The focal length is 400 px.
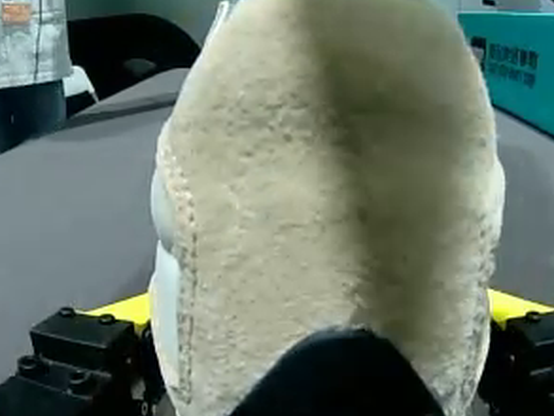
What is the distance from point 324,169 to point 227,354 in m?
0.035

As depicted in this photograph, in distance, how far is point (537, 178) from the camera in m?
0.276

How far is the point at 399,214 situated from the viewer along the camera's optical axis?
6.4cm

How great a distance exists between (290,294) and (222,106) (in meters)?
0.033

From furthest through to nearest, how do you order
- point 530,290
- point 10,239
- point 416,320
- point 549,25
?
point 549,25, point 10,239, point 530,290, point 416,320

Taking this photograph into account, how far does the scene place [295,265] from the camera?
0.065 meters

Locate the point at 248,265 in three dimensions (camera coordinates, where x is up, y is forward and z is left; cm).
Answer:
(-1.0, 6.6, 0.5)

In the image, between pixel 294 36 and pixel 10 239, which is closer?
pixel 294 36

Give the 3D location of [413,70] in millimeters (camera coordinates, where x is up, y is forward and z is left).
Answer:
(23, 63, -23)

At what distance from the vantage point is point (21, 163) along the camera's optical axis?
343 millimetres

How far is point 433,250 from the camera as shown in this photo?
0.064 meters

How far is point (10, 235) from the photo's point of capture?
8.72 inches

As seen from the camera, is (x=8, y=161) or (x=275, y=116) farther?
(x=8, y=161)

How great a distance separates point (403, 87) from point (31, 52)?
114.7cm

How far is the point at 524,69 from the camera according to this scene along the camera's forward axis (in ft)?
1.354

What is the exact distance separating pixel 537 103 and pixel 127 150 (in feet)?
1.524

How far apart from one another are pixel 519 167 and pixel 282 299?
0.317m

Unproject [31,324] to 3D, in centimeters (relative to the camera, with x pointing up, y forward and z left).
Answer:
(-5.7, 15.3, 11.2)

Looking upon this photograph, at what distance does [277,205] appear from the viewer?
6.6 centimetres

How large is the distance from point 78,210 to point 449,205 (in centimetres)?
25.4

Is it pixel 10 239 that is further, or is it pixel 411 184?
pixel 10 239

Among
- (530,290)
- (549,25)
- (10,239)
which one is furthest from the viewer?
(549,25)

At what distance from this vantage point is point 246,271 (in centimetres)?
6.6
